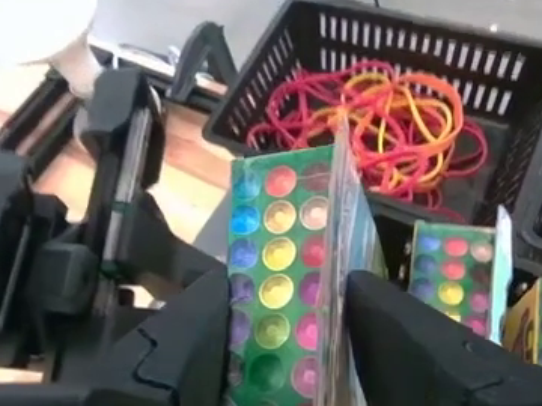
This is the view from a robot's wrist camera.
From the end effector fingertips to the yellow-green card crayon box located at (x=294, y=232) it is 0.6 in.
